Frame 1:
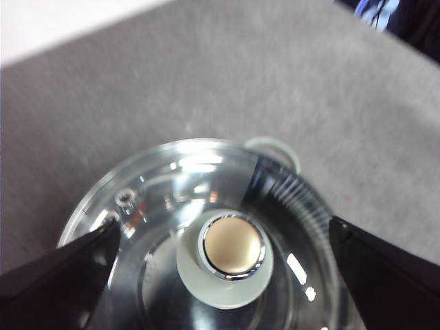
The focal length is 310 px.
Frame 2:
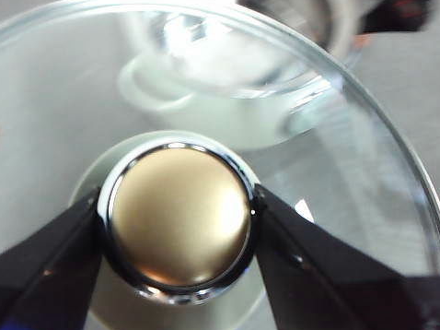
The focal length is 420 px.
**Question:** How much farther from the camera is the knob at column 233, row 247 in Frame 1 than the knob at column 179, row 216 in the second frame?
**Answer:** 4.1 inches

